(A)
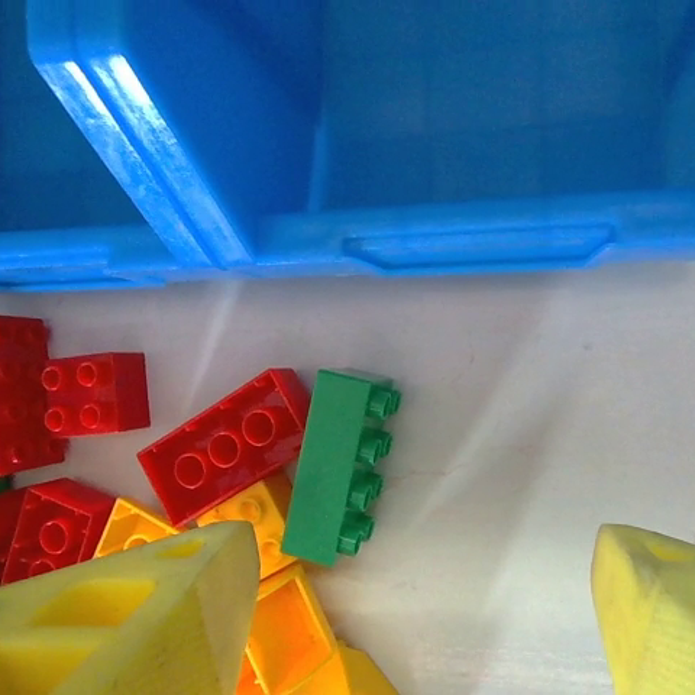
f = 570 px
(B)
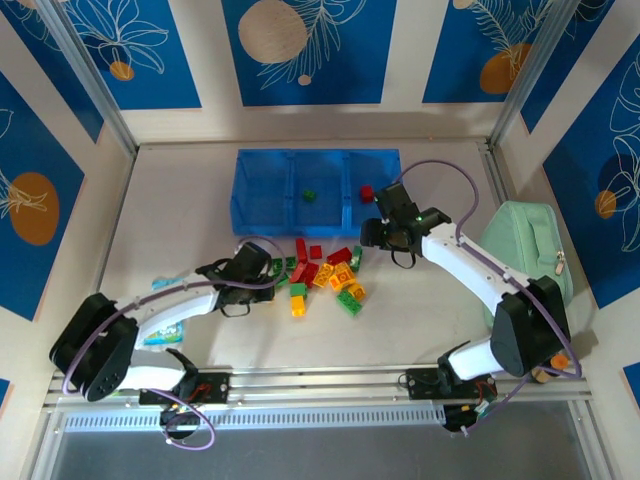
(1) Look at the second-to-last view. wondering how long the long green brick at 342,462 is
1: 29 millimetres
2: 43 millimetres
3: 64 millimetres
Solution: 3
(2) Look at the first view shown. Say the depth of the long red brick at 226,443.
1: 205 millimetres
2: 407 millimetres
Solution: 1
